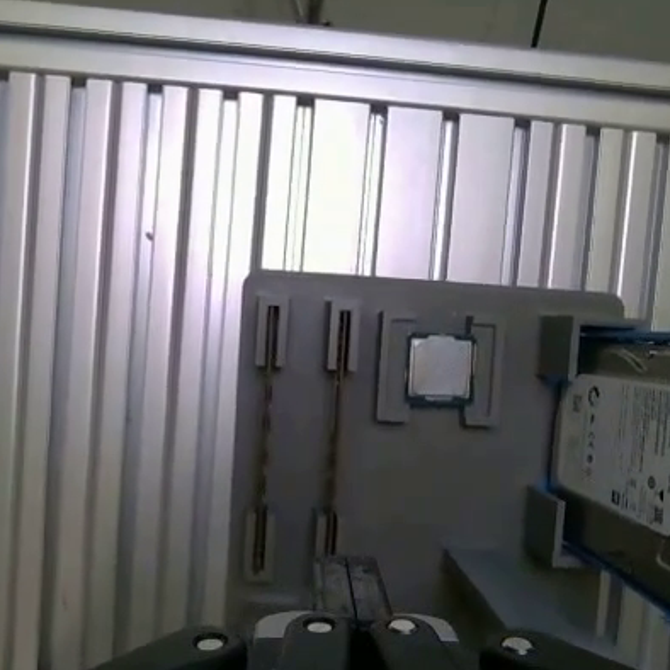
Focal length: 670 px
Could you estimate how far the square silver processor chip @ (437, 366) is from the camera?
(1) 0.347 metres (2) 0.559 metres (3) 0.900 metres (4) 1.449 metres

1

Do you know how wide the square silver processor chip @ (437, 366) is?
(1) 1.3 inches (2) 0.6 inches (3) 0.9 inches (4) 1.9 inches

1

